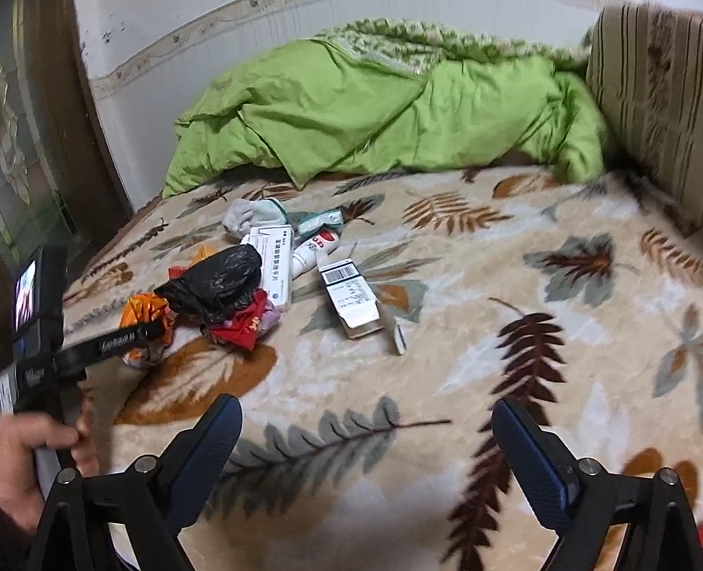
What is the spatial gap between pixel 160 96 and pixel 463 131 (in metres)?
1.01

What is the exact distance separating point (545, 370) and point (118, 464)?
363 millimetres

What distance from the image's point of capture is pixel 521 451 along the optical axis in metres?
0.08

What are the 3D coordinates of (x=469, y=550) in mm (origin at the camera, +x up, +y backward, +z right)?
(-149, -126, 65)

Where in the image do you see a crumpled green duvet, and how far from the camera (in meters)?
(372, 116), 0.567 meters

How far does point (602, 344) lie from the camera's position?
207 mm

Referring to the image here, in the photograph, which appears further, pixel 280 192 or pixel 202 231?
pixel 280 192

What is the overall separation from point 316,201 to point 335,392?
0.38 meters

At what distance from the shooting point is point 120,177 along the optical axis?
95.4 centimetres

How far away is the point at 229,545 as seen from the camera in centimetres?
14.5

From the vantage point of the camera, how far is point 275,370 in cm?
26.0

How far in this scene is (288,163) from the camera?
0.58 metres

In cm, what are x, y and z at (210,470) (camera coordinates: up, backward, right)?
(-5.7, -8.2, -4.5)

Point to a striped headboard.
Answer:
[697, 153]

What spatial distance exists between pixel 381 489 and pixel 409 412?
2.29 inches

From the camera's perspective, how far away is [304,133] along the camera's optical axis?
0.57 meters

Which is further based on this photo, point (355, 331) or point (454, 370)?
point (355, 331)

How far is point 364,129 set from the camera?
0.57 metres

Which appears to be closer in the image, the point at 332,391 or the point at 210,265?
the point at 332,391

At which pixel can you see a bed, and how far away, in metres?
[477, 362], 0.228 metres
